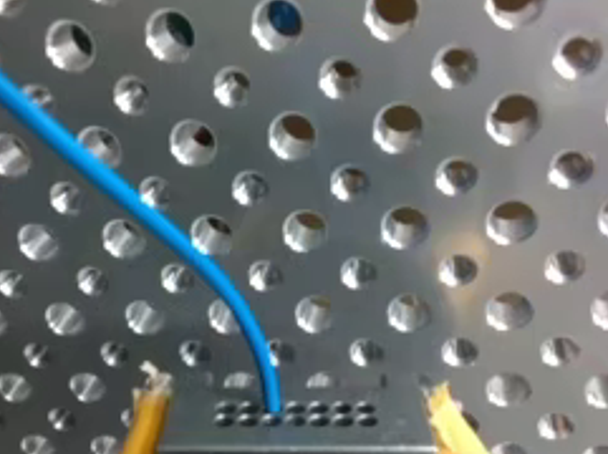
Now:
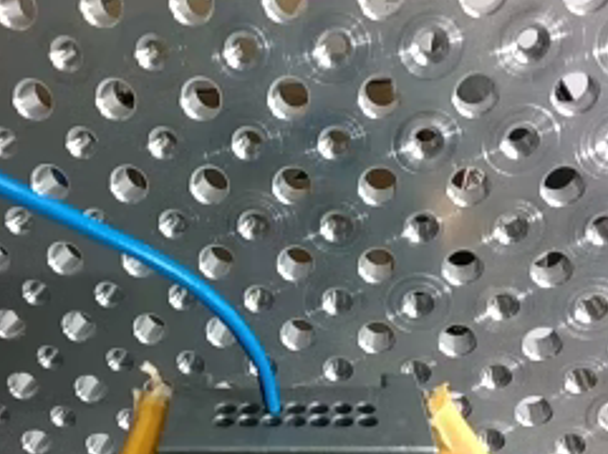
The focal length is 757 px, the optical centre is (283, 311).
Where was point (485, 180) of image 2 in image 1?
out of view
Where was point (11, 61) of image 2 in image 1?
out of view
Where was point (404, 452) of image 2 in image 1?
moved
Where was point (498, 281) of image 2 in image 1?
out of view
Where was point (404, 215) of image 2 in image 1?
out of view
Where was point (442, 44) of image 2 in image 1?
out of view
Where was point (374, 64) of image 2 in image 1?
out of view
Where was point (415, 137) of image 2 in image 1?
out of view
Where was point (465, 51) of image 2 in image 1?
out of view
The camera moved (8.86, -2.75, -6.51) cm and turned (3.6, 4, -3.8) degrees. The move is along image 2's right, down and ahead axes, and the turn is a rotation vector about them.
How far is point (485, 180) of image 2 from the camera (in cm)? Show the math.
Match in image 1: out of view, so can't triangulate
Estimated depth ≈ 17.0 cm
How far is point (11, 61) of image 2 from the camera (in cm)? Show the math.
Match in image 1: out of view, so can't triangulate
Estimated depth ≈ 17.4 cm
